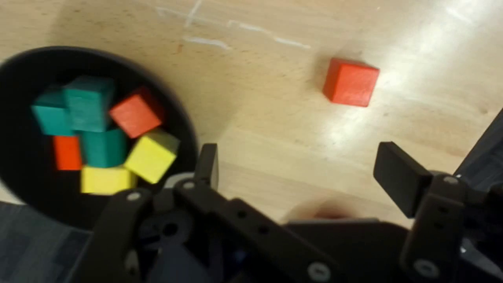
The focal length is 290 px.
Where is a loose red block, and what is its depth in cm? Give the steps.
Location: (350, 85)
Opposite edges: (326, 77), (374, 89)
Size in the image = √((374 - 326)² + (89 - 77)²) = 49 px
True size ≈ 4.5 cm
Depth = focal length · true size / size in the image = 290 · 4.5 / 49 = 26.6 cm
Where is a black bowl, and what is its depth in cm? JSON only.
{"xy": [51, 189], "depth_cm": 27.7}
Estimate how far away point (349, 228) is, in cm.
9.1
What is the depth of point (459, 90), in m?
0.298
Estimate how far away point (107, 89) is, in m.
0.249
